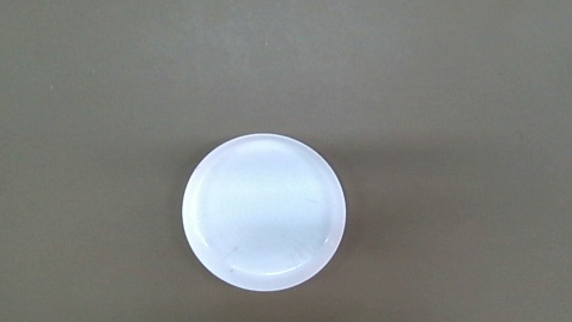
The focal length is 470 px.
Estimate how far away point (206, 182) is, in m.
0.53
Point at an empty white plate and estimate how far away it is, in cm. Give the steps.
Location: (263, 210)
Opposite edges: (182, 213), (346, 213)
Apparent span = 346 − 182 = 164 px
True span ≈ 18.7 cm
Distance = focal length × true span / apparent span = 470 × 18.7 / 164 = 53.6 cm
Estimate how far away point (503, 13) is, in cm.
50.9
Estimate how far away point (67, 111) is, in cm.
51.5
